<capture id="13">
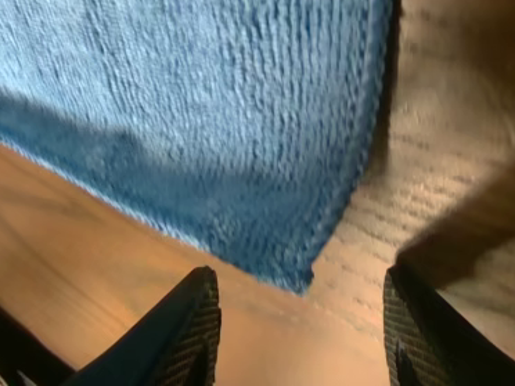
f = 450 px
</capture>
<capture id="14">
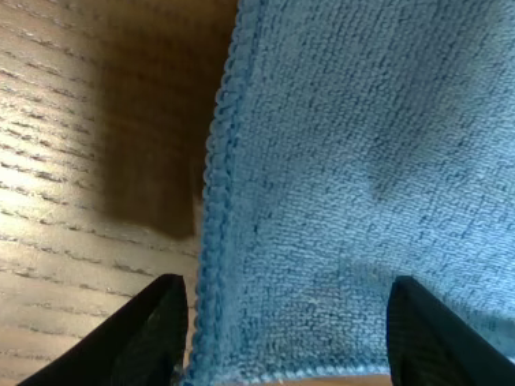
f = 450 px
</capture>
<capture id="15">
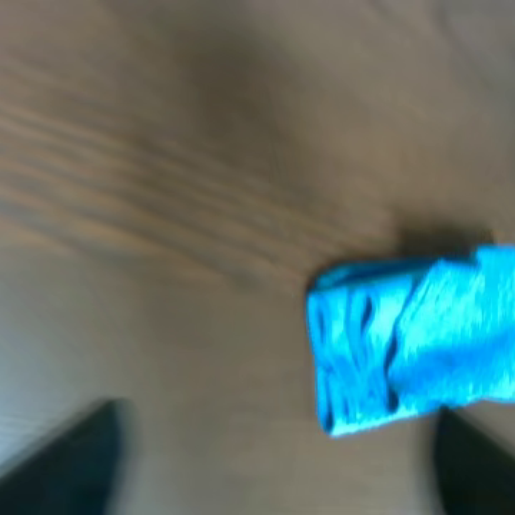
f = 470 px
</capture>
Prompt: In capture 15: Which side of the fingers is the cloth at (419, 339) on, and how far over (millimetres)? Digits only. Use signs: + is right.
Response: 92

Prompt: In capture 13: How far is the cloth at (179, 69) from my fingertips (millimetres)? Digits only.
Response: 54

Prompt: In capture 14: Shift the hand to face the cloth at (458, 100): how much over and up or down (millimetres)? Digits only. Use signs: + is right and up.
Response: [44, 33]

